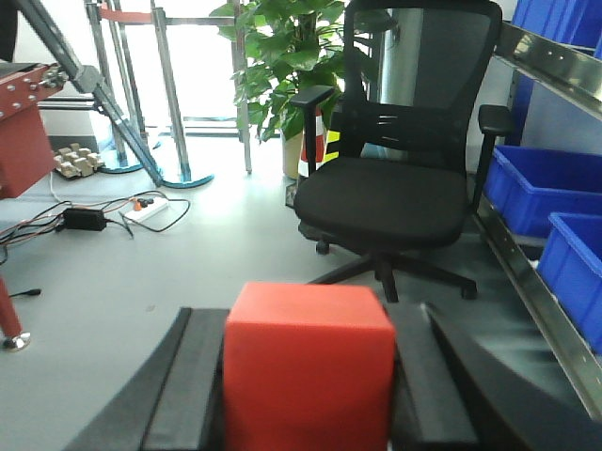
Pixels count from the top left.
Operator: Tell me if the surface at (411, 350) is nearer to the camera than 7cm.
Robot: No
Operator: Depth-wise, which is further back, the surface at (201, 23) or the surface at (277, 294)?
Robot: The surface at (201, 23)
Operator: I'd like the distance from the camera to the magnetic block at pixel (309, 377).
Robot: Approx. 8.4cm
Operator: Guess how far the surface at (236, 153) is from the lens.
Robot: Approx. 280.8cm
